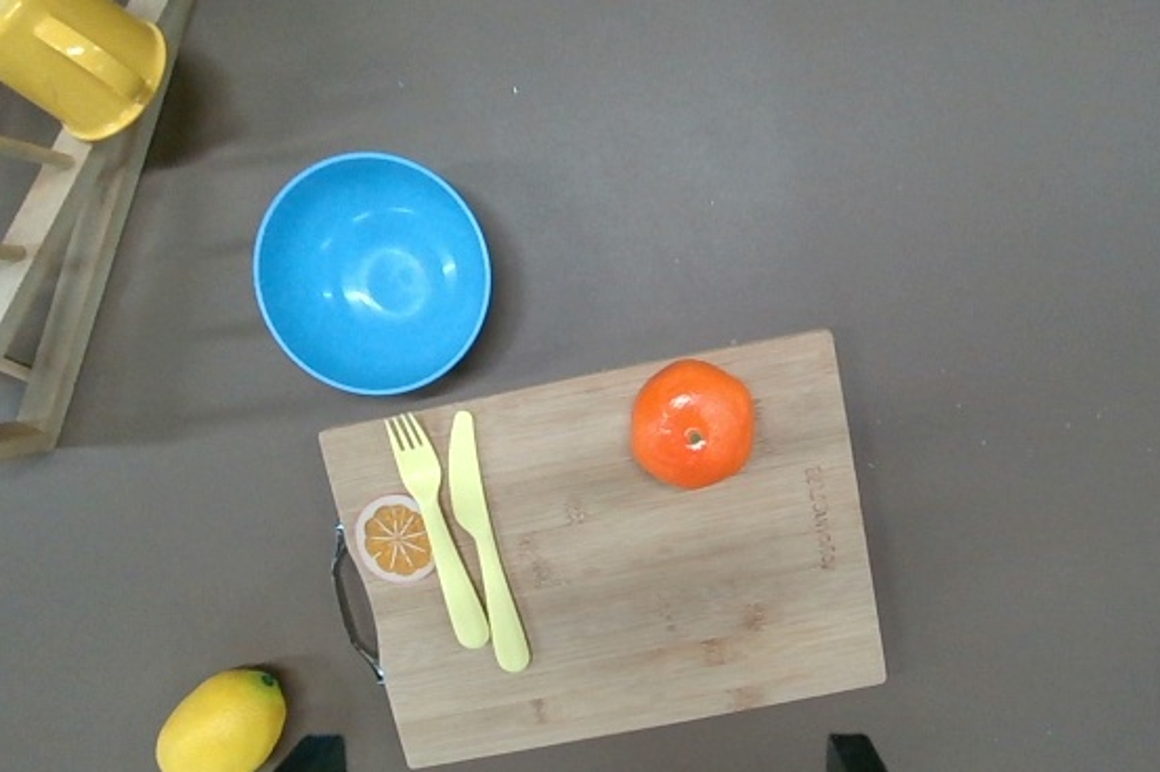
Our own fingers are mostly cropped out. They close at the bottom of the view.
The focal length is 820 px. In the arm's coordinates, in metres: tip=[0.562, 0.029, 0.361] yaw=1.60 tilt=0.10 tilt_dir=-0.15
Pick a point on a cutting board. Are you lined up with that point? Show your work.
Cutting board: at (672, 605)
Going straight down, the gripper lands at: (632, 451)
Offset right in the image ≈ 0.023 m
Offset up in the image ≈ -0.110 m
Image right, in the arm's axes = (cos(yaw), sin(yaw)) = (cos(1.60), sin(1.60)) = (-0.029, 1.000)
Image up, in the arm's axes = (-sin(yaw), cos(yaw)) = (-1.000, -0.029)
Move = offset right · image right + offset up · image up = 0.023 · (-0.029, 1.000) + (-0.110) · (-1.000, -0.029) = (0.109, 0.026) m
Goal = tip + move = (0.562, 0.029) + (0.109, 0.026) = (0.671, 0.055) m
Distance to move = √(0.109² + 0.026²) = 0.112 m
Lined up (within 0.02 m)? 0.112 ≥ 0.02, so no
